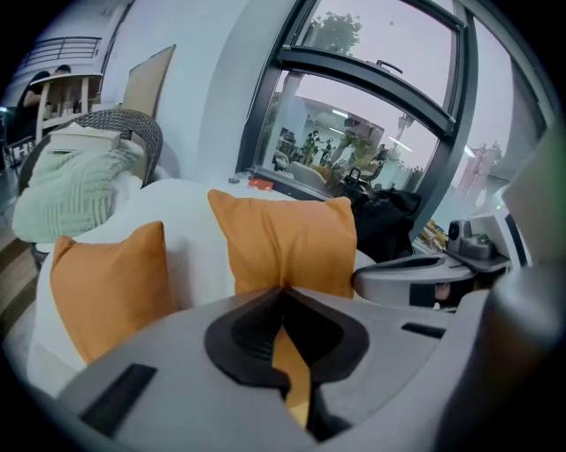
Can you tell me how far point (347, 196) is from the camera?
0.357 m

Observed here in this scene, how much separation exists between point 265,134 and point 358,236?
28.04 inches

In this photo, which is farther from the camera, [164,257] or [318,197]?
[318,197]

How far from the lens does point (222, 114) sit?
0.370 meters

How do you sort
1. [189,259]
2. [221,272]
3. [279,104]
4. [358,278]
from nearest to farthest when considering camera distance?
[358,278], [189,259], [221,272], [279,104]

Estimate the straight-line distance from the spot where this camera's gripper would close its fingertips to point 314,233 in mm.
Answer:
53

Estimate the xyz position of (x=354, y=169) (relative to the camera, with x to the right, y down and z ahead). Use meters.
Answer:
(0.207, -0.156, 0.341)

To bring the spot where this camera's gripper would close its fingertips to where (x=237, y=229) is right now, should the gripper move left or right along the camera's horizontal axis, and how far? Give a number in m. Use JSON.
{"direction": "left", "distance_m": 0.050}

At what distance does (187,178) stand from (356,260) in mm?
609

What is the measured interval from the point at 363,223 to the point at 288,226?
0.296 metres

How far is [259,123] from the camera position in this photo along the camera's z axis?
57.2 cm

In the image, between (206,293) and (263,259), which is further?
(206,293)

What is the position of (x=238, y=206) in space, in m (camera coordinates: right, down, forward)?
(-0.044, -0.018, 0.131)

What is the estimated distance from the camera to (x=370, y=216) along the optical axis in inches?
13.21

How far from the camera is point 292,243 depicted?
12.1 centimetres

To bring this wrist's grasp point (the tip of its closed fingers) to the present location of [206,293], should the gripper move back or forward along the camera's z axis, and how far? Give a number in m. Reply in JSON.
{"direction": "forward", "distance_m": 0.086}

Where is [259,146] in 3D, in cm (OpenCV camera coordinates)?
(-12.5, -43.1, 67.9)

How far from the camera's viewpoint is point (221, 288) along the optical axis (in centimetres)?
21.5

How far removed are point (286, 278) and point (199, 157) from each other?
486 mm

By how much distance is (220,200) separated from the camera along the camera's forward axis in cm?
13.2

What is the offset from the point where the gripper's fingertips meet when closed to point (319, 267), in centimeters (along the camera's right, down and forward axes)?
(2.8, -1.2, 1.1)

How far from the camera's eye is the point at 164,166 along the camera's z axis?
45.8 centimetres

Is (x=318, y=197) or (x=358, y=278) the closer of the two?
(x=358, y=278)

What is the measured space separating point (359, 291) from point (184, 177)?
61.2 centimetres

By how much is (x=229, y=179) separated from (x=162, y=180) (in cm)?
41.3

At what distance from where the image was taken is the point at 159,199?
170mm

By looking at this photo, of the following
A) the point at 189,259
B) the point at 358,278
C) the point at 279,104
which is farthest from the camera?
the point at 279,104
